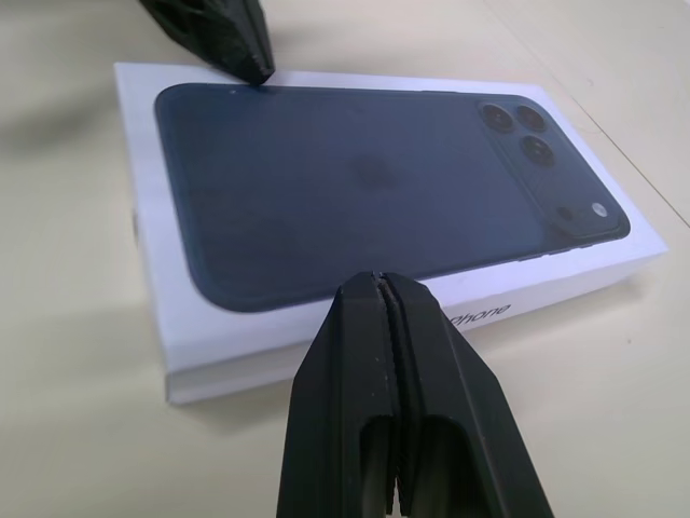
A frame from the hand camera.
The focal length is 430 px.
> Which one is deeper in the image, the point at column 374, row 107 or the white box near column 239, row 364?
It would be the point at column 374, row 107.
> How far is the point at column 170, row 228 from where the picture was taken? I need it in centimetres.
Close to 10.1 cm.
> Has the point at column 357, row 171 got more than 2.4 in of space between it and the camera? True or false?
true
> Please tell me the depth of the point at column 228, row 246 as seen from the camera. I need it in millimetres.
101 mm from the camera.
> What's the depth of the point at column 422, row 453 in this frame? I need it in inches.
Depth: 2.4 in.
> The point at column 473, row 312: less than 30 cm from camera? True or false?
true
